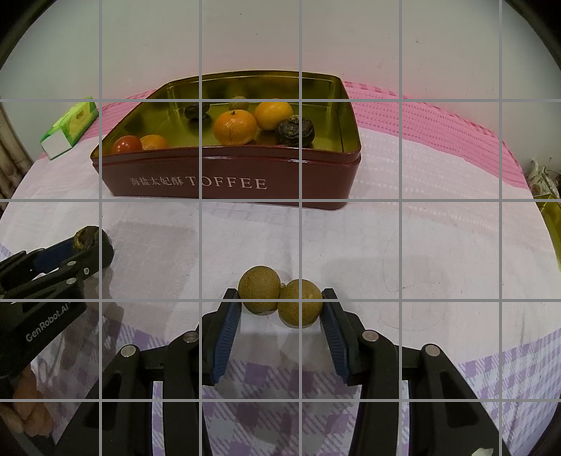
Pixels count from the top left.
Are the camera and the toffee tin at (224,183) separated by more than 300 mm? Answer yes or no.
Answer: No.
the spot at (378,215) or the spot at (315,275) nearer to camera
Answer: The spot at (315,275).
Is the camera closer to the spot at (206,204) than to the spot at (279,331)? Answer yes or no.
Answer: No.
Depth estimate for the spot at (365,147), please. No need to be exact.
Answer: 205 mm.
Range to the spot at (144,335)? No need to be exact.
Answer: 107 mm.
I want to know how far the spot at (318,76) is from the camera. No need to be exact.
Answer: 214 mm.
